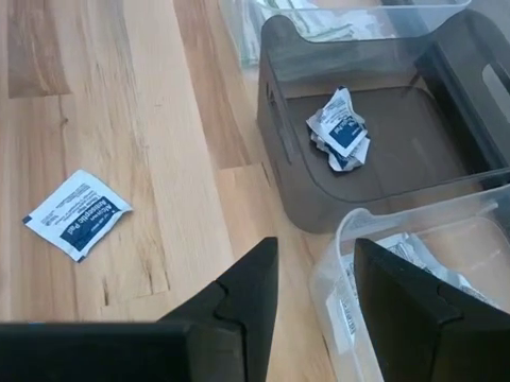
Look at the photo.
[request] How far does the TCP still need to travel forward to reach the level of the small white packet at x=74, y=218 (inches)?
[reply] 4 in
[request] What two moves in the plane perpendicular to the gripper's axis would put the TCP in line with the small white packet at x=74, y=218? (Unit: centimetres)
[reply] left 15 cm, then down 4 cm
